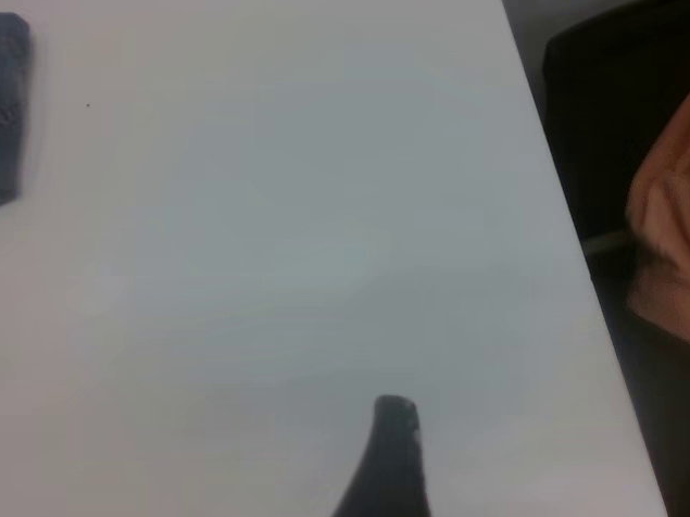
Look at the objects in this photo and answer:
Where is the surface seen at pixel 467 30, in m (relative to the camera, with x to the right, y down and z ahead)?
(0.113, -0.210, 0.616)

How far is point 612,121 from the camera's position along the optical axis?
713mm

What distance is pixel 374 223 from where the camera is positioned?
0.51 m

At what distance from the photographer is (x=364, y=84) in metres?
0.59

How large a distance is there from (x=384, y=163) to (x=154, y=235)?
7.50 inches

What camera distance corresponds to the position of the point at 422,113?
0.56m

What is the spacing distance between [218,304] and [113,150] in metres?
0.18

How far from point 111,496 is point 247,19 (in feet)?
1.47

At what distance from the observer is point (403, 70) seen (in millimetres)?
594

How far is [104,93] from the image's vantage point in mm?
597

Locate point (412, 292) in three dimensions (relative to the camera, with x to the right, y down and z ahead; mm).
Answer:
(48, 25, 474)

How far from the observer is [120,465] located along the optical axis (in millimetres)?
424

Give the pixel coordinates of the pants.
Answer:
(10, 108)

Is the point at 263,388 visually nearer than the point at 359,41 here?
Yes

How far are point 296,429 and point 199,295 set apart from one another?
125mm

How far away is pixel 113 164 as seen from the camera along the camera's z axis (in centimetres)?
55.3
